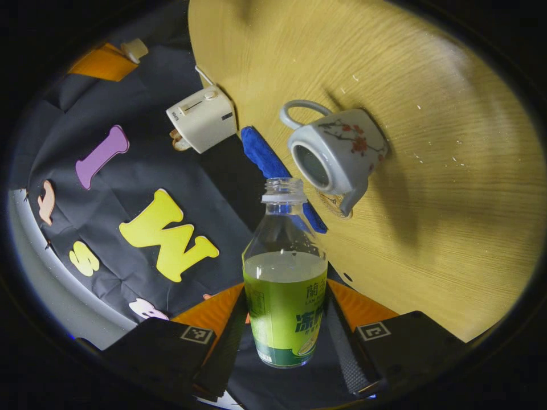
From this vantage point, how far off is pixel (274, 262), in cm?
9.1
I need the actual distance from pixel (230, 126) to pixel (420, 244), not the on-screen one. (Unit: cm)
48.1
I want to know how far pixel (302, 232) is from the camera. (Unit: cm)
9.8
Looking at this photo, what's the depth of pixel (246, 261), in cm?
10.0
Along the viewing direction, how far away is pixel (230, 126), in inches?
16.4
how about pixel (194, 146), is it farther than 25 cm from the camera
yes
